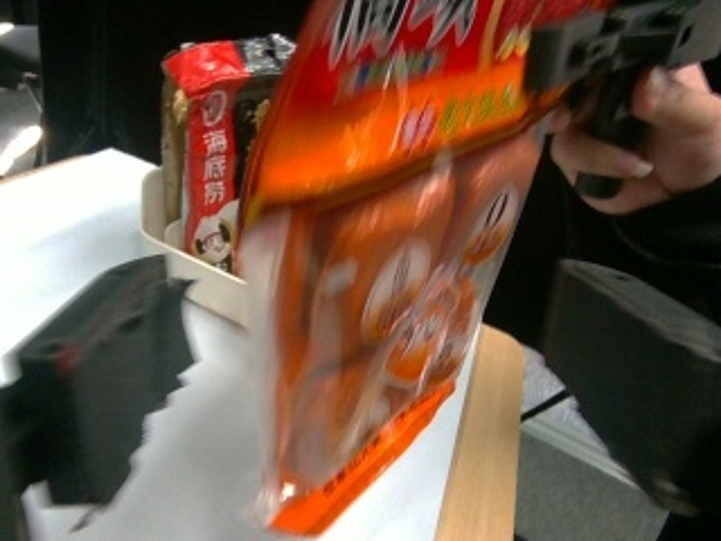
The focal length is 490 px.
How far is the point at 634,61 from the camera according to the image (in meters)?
0.211

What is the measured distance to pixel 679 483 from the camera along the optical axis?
0.226 feet

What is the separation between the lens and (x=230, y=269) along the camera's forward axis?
0.404 metres

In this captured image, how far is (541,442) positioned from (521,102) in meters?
1.337

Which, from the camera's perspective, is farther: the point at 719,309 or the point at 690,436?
the point at 719,309

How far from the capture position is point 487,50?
0.512 ft

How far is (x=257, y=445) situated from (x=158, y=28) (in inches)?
47.85

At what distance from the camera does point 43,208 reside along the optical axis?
0.455 metres

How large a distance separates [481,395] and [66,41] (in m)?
1.430

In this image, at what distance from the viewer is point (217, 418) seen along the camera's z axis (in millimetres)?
320

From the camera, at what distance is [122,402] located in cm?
7.0

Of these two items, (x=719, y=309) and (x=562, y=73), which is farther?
(x=719, y=309)

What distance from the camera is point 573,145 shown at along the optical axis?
27.2 cm

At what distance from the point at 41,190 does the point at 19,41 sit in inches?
52.52

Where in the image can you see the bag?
[379, 280]

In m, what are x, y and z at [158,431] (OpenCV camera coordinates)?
(-0.128, 0.102, 0.298)

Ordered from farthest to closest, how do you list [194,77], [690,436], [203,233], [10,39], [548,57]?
1. [10,39]
2. [203,233]
3. [194,77]
4. [548,57]
5. [690,436]

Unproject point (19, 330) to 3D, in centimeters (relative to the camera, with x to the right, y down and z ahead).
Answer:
(-24.5, 4.3, 32.7)
